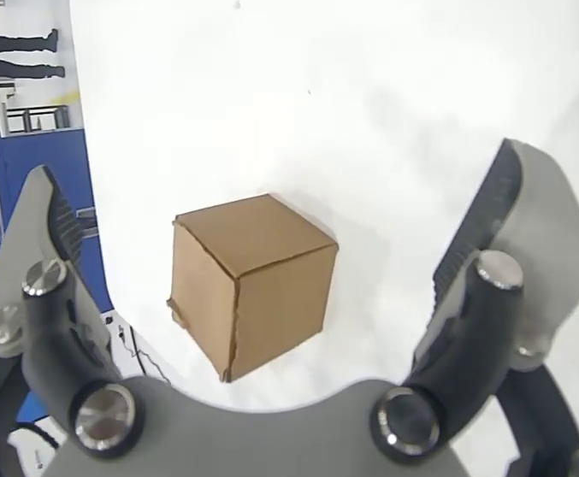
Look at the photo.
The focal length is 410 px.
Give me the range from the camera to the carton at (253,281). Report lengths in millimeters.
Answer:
The carton at (253,281) sits about 244 millimeters away.
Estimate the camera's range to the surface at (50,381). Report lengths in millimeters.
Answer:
Somewhere near 67 millimeters.
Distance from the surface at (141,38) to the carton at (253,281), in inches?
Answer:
About 13.1 inches.
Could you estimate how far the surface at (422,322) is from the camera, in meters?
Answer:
Roughly 0.247 meters.
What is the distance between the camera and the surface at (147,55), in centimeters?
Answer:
About 41.6 centimeters from the camera.
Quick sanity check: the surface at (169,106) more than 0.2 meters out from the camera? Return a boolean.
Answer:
true
